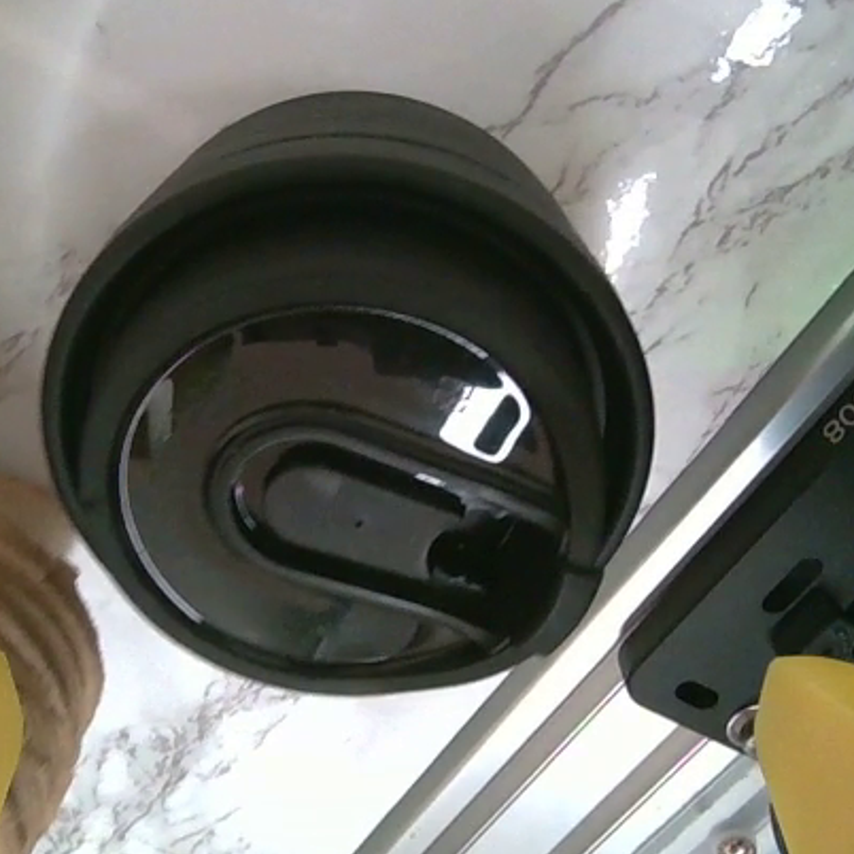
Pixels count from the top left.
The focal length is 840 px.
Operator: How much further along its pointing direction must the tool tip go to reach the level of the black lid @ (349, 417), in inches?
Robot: 0.9 in more.
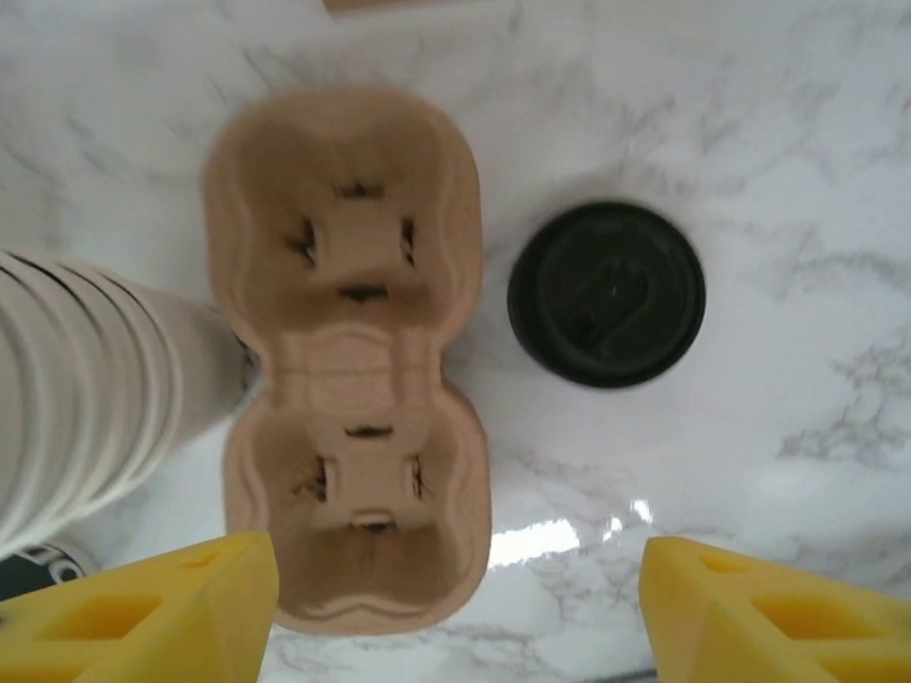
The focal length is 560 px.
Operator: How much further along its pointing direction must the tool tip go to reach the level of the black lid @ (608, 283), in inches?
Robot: 6.7 in more.
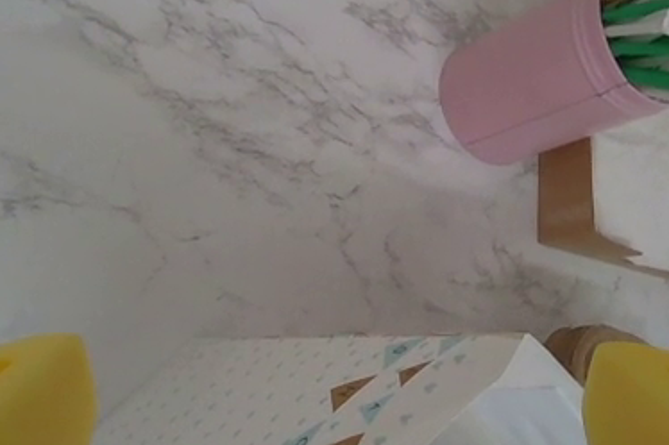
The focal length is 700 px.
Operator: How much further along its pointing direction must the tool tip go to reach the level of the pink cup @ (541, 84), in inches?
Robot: 14.6 in more.
